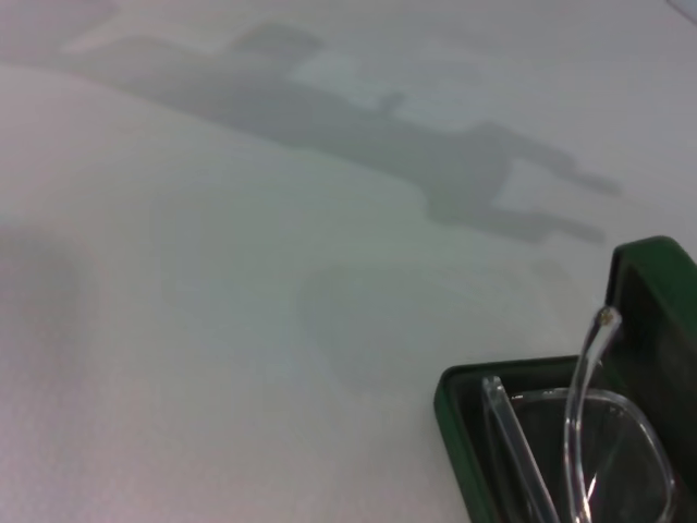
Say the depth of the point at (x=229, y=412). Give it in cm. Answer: ~22.7 centimetres
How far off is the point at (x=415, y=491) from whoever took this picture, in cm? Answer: ~21.6 centimetres
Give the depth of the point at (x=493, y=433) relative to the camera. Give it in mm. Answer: ~218 millimetres
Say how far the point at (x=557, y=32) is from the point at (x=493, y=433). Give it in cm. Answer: ~38.9 centimetres
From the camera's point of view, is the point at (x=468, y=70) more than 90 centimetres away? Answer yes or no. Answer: No
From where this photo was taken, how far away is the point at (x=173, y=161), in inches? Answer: ~12.9 inches
